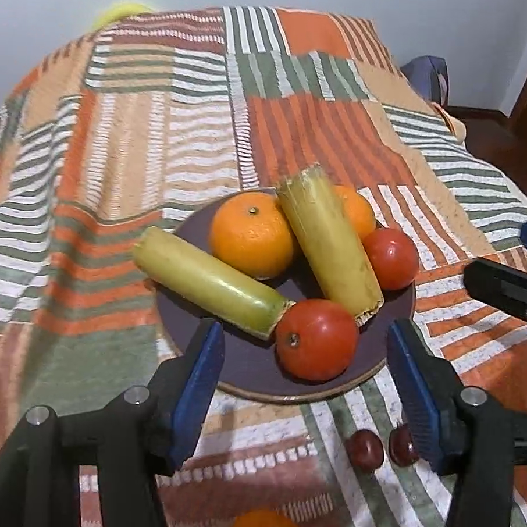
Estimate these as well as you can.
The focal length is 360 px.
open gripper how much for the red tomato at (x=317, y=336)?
Width-wise, the red tomato at (x=317, y=336) comes in at 4.7 centimetres.

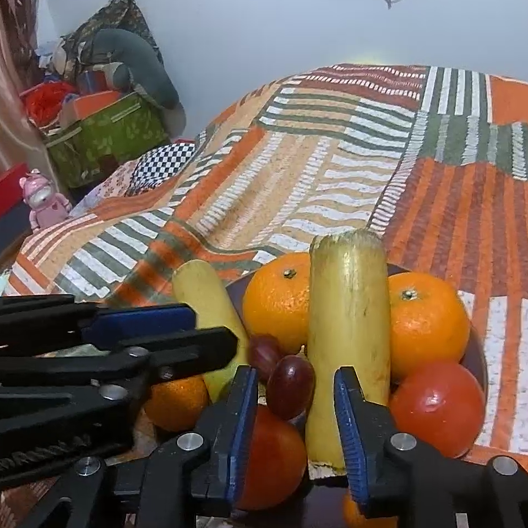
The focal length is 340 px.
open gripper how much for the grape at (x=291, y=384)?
Width-wise, the grape at (x=291, y=384) comes in at 1.9 centimetres.

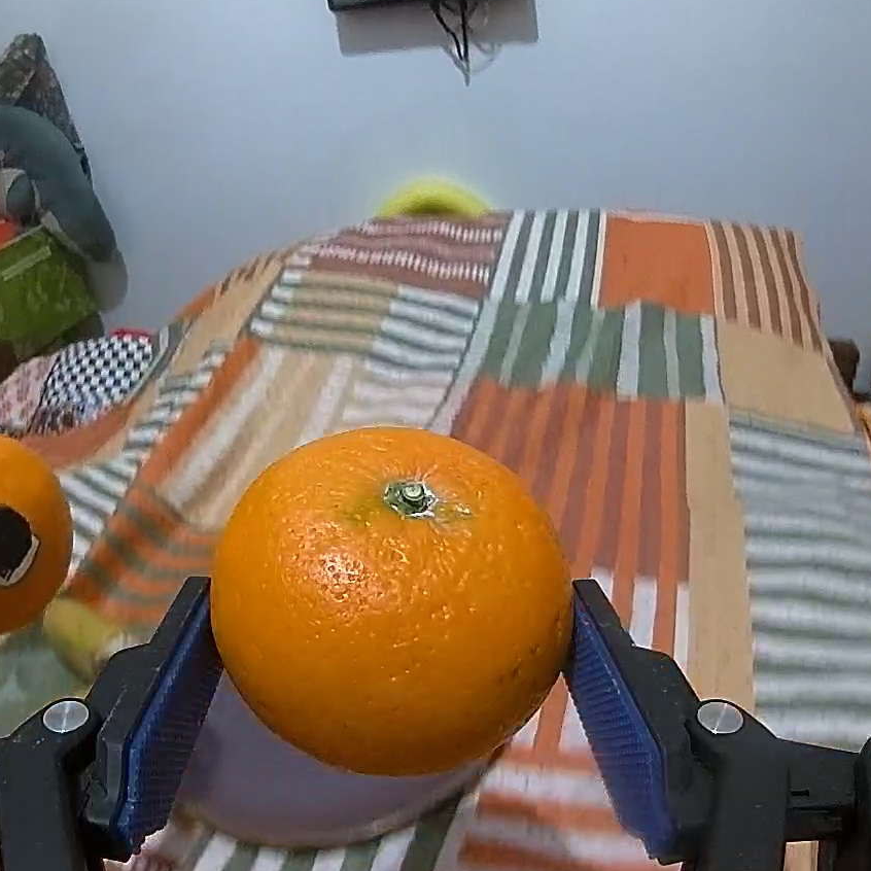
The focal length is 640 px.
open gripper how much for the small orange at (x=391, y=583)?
Width-wise, the small orange at (x=391, y=583) comes in at 5.9 centimetres.

